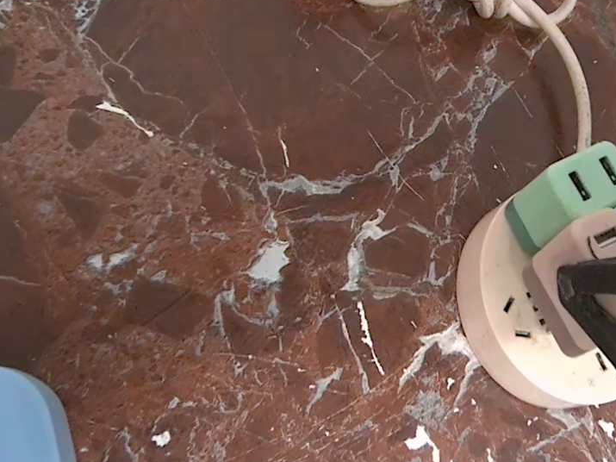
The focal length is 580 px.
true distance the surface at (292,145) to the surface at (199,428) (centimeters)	13
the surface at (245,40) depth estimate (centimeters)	30
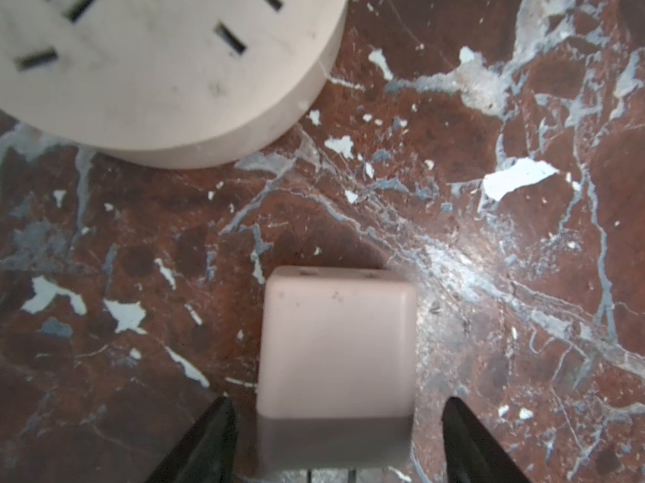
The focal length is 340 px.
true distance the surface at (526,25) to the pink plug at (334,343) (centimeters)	12
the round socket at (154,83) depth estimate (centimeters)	8
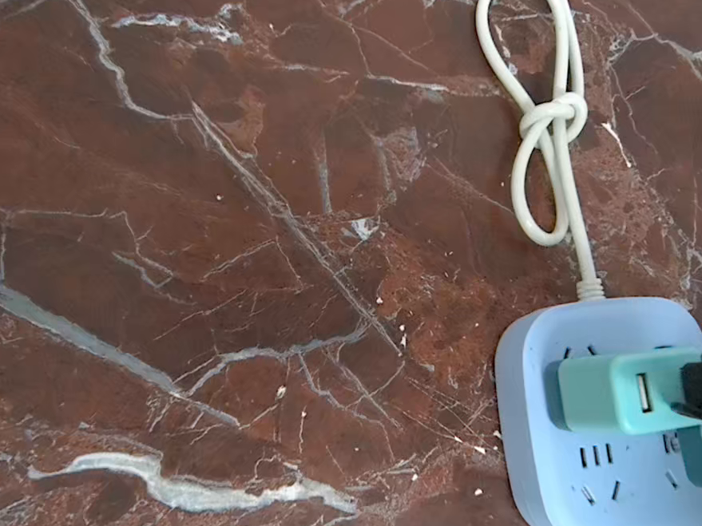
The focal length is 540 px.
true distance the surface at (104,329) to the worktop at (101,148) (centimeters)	7
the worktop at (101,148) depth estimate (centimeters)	23
